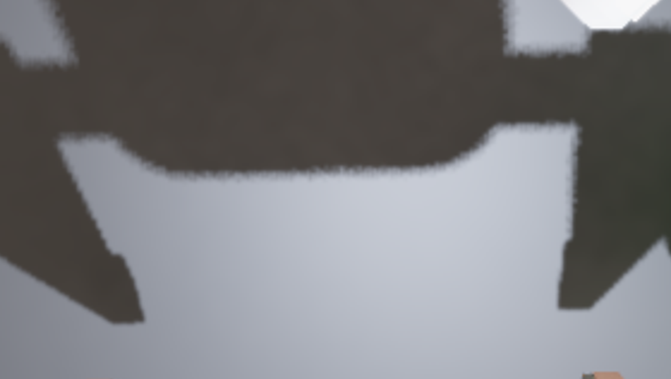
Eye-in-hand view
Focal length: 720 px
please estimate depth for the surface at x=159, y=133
5.2 inches.
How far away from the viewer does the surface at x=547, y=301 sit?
5.9 inches.
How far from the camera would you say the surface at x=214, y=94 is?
5.0 inches.
